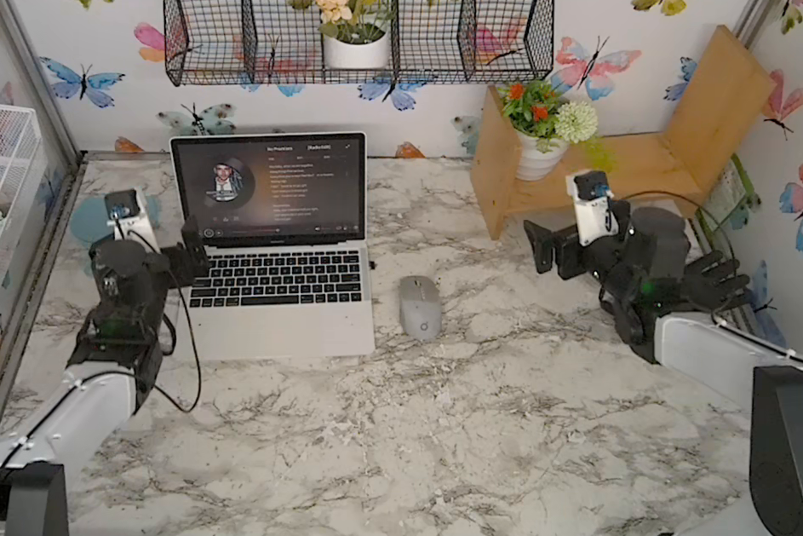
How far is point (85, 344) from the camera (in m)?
0.68
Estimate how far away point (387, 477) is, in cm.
85.9
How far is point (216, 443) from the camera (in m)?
0.89
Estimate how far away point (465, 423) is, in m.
0.91
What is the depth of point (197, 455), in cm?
87.8
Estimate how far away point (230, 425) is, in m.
0.90
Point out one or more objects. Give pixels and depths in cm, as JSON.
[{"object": "green artificial plant with flowers", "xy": [534, 110], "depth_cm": 97.4}, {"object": "white ribbed flower pot", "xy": [534, 160], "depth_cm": 105.0}, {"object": "white pot with beige flowers", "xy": [353, 26], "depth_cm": 90.7}]
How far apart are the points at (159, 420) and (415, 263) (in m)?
0.47
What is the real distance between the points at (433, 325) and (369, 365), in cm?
11.5
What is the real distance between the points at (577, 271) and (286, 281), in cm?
45.0
